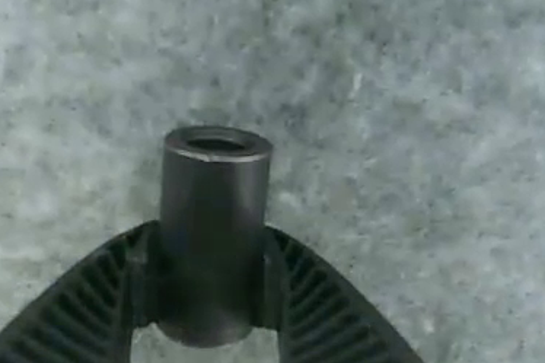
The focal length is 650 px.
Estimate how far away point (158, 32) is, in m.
0.129
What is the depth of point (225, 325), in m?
0.116
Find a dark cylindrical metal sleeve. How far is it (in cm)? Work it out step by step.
Location: (214, 166)
Opposite edges: (159, 232), (262, 241)
Span in pixels = √((262 − 159)² + (241 − 232)²) = 103 px
Actual span ≈ 1.8 cm
Depth = focal length × actual span / span in pixels = 650 × 1.8 / 103 = 11.4 cm
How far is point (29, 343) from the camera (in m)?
0.093
